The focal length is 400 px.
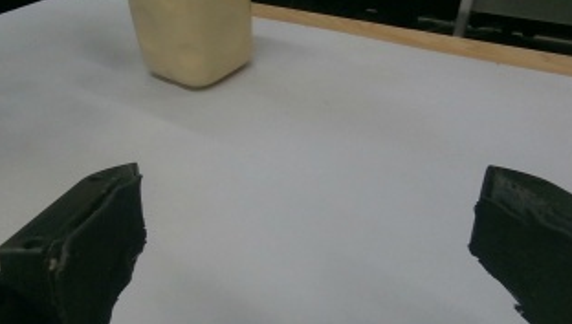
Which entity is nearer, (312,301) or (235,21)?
(312,301)

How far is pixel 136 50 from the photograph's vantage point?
0.420m

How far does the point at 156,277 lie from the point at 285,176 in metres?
0.100

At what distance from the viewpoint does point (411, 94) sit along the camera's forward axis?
33.4cm

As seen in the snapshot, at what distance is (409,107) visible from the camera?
318mm

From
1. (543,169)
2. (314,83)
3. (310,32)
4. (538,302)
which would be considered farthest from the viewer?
(310,32)

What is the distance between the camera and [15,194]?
24.7 cm

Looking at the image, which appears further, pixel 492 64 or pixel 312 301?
pixel 492 64

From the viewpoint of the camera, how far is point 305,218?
0.748 ft

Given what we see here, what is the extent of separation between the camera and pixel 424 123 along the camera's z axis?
0.300 metres

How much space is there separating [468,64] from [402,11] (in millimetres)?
1471

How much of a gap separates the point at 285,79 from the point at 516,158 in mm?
192

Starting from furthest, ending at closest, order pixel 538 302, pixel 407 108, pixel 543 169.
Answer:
pixel 407 108, pixel 543 169, pixel 538 302

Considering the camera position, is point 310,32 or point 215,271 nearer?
point 215,271

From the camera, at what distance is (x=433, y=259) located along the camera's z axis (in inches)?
8.09

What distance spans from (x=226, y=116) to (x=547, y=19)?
159.1 cm

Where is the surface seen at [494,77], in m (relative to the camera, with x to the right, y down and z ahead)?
(0.181, -0.073, 0.354)

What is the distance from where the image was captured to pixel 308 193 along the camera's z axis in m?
0.244

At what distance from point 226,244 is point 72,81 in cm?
26.0

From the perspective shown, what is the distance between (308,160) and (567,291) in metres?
0.203

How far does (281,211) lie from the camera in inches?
9.15

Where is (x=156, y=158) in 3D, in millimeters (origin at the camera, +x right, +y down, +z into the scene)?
(-90, -3, 273)

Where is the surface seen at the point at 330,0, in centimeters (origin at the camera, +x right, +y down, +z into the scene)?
(20.1, -73.0, 181.2)
